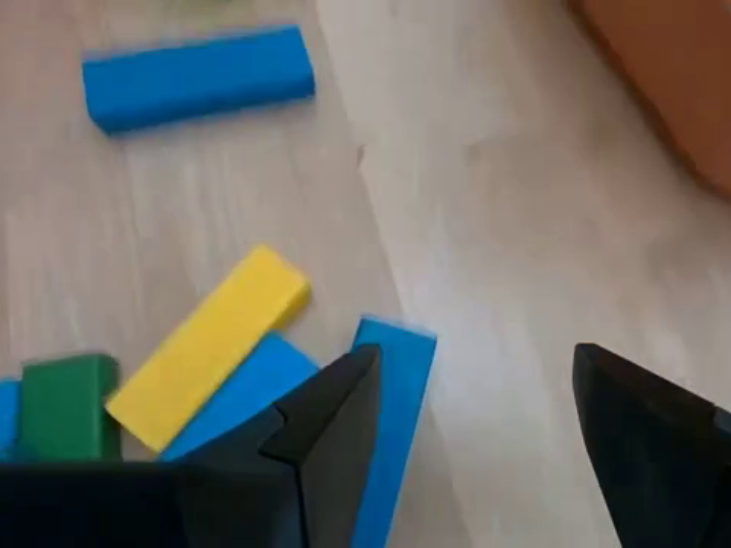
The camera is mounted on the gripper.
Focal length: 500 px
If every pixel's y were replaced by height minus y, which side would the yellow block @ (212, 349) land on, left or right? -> left
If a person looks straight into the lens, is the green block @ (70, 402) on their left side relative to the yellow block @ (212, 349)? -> no
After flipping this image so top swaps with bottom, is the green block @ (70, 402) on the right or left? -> left
